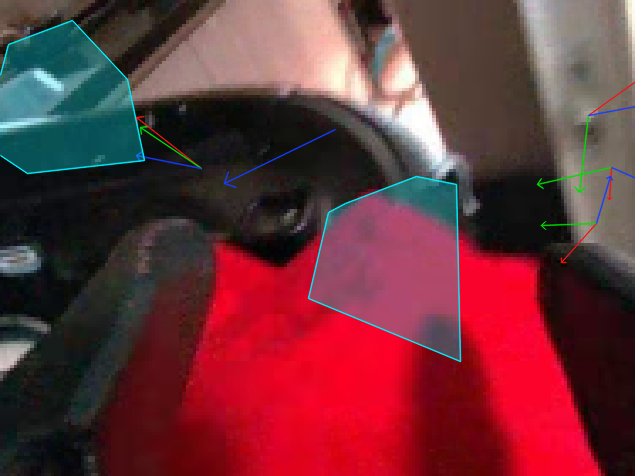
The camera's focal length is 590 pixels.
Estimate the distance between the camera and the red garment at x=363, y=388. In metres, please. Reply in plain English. It's 0.119 metres away.
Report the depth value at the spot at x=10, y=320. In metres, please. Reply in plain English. Close to 0.370 metres.
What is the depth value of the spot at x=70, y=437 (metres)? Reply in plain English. I'd say 0.060 metres.
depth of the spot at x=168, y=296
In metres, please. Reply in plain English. Around 0.080 metres.
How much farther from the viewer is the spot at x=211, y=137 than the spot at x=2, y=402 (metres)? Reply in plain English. That's about 0.196 metres.
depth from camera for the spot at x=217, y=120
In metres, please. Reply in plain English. 0.255 metres.
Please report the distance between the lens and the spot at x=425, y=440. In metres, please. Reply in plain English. Somewhere near 0.109 metres.
